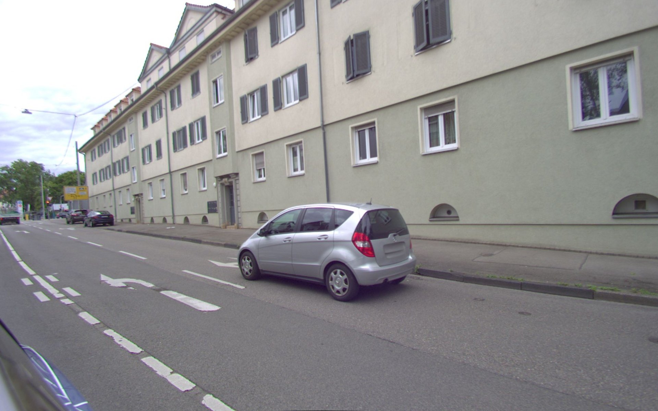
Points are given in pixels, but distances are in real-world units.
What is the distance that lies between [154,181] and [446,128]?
80.2ft

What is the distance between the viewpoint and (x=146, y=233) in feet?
65.0

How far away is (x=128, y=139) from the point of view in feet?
106

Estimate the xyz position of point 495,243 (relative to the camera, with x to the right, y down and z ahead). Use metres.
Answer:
(4.54, 1.01, 9.06)

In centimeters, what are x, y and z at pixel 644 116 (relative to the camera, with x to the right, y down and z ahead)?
(655, -174, 700)

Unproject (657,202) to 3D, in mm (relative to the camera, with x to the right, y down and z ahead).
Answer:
(6987, -45, 7165)

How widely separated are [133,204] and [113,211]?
7.28 metres

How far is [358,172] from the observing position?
489 inches

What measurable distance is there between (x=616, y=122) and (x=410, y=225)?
5978 millimetres

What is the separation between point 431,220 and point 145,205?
29.3m

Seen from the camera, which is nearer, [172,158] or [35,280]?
[35,280]

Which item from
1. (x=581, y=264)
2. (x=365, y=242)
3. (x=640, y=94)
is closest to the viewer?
(x=365, y=242)

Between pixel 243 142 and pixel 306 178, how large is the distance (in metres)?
5.15

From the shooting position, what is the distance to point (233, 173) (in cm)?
1833

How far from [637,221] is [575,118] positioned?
2.52 metres

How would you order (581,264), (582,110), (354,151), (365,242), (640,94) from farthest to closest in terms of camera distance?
(354,151)
(582,110)
(640,94)
(581,264)
(365,242)

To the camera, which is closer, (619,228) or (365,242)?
(365,242)

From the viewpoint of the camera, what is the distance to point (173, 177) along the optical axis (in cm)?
2481

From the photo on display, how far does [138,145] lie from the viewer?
30.0 meters

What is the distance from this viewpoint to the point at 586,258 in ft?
23.1

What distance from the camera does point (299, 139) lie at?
14676mm

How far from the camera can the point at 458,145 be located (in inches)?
388

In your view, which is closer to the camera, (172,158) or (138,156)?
(172,158)
